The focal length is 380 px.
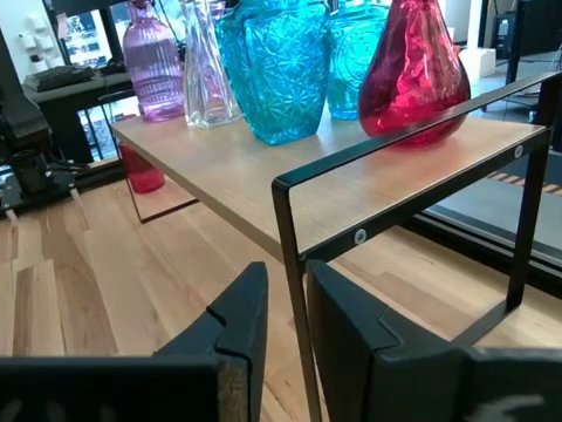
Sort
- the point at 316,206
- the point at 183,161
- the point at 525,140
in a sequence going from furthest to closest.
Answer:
the point at 183,161 > the point at 525,140 > the point at 316,206

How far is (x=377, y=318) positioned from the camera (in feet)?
0.235

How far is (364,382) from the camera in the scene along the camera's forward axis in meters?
0.065

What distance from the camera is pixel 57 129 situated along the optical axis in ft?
3.214

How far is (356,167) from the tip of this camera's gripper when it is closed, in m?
0.141

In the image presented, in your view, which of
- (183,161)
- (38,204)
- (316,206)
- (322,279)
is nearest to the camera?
(322,279)

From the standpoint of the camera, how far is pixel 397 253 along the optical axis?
40.3cm

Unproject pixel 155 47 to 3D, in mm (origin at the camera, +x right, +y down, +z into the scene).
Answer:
(-140, -182, 412)

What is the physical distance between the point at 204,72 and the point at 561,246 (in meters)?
1.867

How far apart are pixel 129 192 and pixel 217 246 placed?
0.925 ft

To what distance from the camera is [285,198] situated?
0.152 meters

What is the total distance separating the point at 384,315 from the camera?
7.3 cm

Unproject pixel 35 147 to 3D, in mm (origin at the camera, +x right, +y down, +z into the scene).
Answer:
(-417, -109, 613)

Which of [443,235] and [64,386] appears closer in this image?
[64,386]

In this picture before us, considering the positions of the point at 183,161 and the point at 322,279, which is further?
the point at 183,161

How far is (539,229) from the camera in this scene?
1.838 m

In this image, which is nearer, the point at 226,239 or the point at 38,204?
the point at 226,239

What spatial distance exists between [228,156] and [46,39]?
316.5 centimetres

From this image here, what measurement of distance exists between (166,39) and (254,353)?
16.73 inches

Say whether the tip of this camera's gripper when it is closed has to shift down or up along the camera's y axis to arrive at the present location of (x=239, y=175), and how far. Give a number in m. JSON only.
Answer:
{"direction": "up", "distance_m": 0.043}

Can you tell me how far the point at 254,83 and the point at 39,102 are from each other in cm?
91.8

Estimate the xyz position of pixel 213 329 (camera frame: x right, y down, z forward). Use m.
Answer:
(-0.012, 0.021, 0.065)

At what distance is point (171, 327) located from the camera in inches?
13.49

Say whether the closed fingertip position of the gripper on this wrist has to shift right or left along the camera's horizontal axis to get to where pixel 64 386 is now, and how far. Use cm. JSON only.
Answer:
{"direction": "left", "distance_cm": 2.2}

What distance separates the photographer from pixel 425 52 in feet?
0.755

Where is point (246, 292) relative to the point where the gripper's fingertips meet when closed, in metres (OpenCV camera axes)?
(-0.009, -0.001, -0.028)

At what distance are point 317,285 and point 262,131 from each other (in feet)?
0.729
